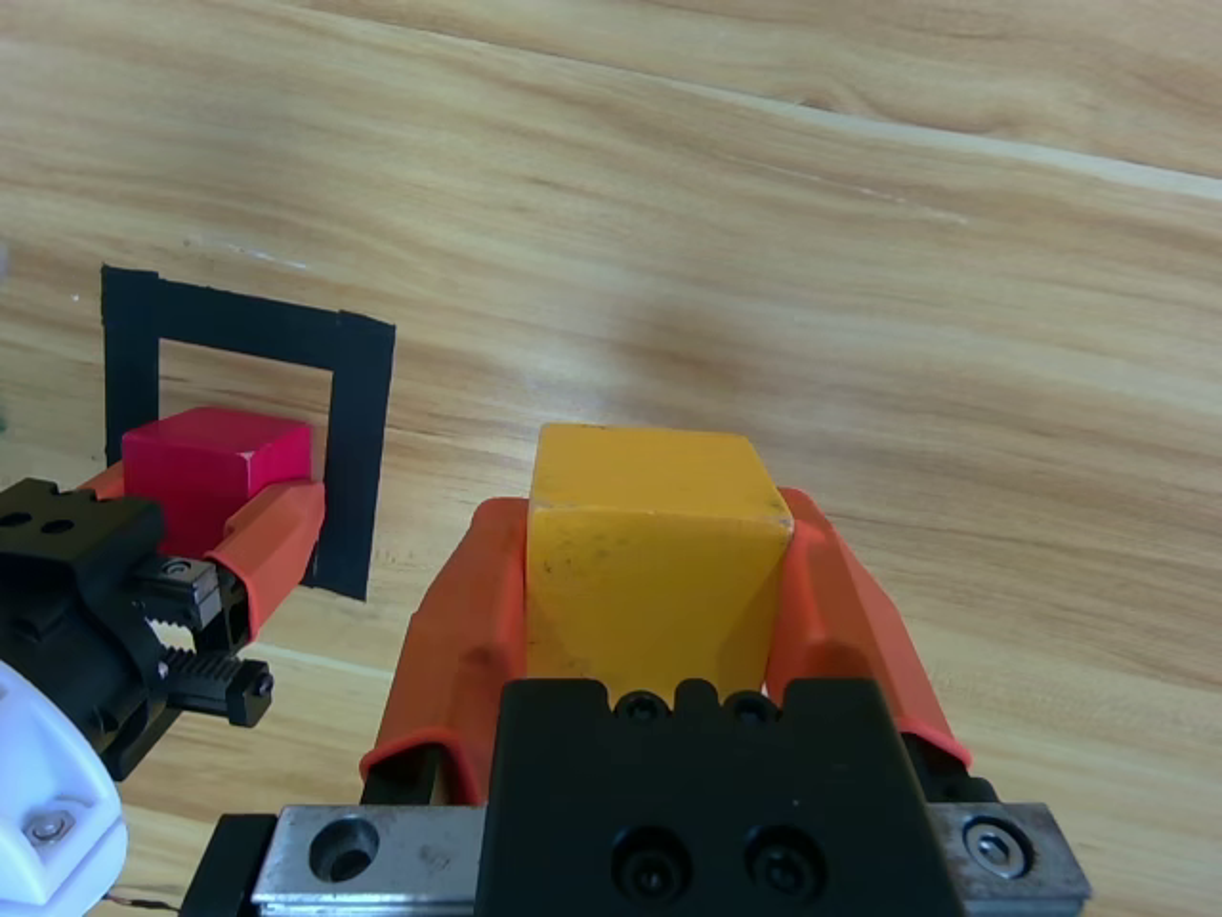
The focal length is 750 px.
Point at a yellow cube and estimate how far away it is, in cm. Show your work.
Pixel: (659, 533)
Edge pixels: (528, 559), (778, 574)
Size in the image = sqrt((778 - 528)^2 + (574 - 559)^2) = 250 px
Actual size ≈ 4.2 cm
Depth = focal length * actual size / size in the image = 750 * 4.2 / 250 = 12.6 cm
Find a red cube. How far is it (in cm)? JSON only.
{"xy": [201, 459], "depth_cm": 22.0}
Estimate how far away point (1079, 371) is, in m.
0.230
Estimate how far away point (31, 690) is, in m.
0.130
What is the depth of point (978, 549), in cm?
25.0
